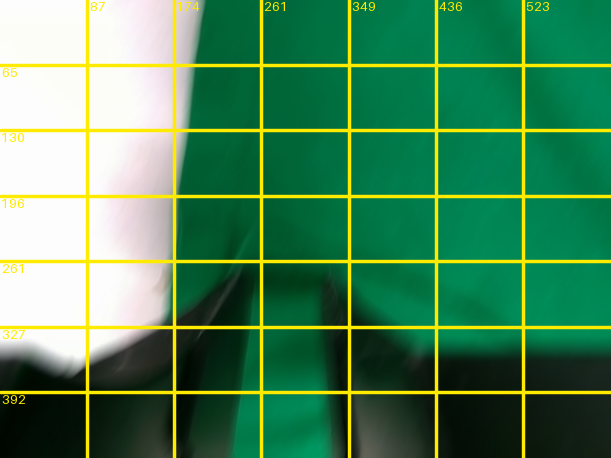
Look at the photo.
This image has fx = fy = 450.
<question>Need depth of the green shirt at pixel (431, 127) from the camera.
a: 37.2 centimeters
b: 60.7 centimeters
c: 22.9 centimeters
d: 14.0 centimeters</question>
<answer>d: 14.0 centimeters</answer>
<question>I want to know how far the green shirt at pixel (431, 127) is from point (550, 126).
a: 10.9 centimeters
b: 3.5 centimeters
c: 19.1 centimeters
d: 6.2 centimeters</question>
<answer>b: 3.5 centimeters</answer>
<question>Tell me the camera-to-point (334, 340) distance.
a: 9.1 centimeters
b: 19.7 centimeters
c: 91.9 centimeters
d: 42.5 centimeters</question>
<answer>a: 9.1 centimeters</answer>
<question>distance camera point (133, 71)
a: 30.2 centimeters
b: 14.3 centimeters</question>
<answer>b: 14.3 centimeters</answer>
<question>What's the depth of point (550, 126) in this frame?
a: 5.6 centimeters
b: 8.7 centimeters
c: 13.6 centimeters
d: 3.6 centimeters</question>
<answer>c: 13.6 centimeters</answer>
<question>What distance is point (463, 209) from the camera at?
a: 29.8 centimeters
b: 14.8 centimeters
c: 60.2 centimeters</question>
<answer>b: 14.8 centimeters</answer>
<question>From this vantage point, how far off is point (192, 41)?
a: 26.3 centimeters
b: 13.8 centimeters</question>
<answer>b: 13.8 centimeters</answer>
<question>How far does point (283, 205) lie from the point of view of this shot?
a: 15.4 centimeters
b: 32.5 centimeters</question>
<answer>a: 15.4 centimeters</answer>
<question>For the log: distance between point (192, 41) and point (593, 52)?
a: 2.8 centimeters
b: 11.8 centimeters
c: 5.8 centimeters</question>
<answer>b: 11.8 centimeters</answer>
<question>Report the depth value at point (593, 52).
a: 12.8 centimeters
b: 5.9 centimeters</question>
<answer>a: 12.8 centimeters</answer>
